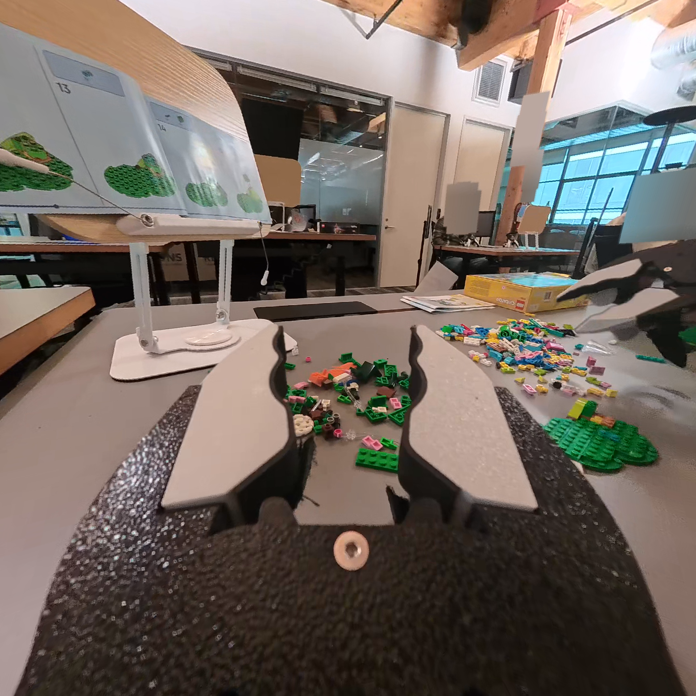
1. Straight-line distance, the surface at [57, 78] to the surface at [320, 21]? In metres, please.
Around 4.380 metres
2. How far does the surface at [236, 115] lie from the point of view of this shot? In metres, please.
Around 0.452 metres
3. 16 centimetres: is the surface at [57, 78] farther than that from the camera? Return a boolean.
True
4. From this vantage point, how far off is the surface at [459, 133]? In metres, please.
Around 4.242 metres
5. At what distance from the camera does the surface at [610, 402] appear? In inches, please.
Around 12.7 inches
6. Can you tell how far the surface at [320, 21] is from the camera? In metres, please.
Around 3.131 metres
